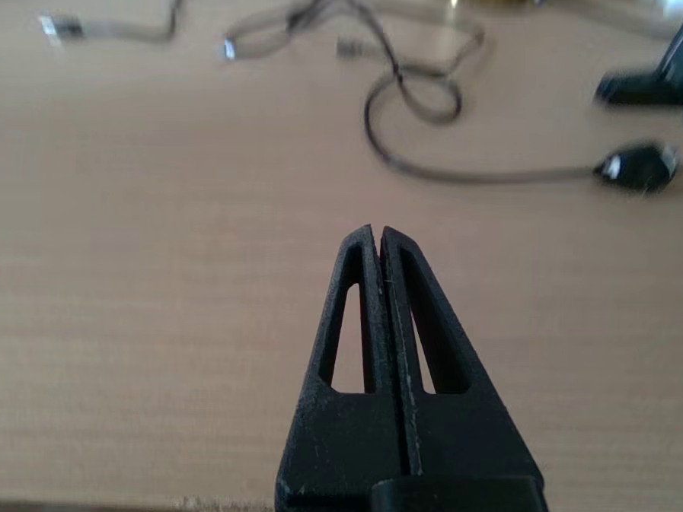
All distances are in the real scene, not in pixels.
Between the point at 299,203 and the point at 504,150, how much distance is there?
0.15 metres

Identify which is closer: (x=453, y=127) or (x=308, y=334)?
(x=308, y=334)

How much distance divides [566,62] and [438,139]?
0.16 m

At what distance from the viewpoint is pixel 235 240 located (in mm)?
274

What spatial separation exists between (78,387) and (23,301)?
0.06 meters

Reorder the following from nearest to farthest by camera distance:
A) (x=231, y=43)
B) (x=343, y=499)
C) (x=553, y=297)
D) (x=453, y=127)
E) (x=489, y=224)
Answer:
(x=343, y=499)
(x=553, y=297)
(x=489, y=224)
(x=453, y=127)
(x=231, y=43)

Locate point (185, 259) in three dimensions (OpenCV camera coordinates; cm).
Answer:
(-8.4, 0.2, 26.4)

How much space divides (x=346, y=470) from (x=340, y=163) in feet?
0.87

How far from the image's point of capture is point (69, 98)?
13.96 inches

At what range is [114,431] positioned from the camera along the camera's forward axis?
0.666 ft

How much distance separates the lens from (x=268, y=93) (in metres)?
0.37

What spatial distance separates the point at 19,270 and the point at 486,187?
270mm

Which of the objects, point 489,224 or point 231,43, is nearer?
point 489,224

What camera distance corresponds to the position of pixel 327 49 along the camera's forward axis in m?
0.41

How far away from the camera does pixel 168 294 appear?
249 millimetres

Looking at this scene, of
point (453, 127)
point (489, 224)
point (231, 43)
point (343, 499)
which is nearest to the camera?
point (343, 499)

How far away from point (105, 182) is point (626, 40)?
0.45m

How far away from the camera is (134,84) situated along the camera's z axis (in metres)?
0.37

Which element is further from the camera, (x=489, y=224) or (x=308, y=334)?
(x=489, y=224)

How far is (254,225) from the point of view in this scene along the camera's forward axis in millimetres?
281

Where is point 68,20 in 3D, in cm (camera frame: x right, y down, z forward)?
(-23.3, -20.1, 41.7)

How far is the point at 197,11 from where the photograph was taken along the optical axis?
0.45 m

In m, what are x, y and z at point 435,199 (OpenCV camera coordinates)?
(0.057, -0.034, 0.301)
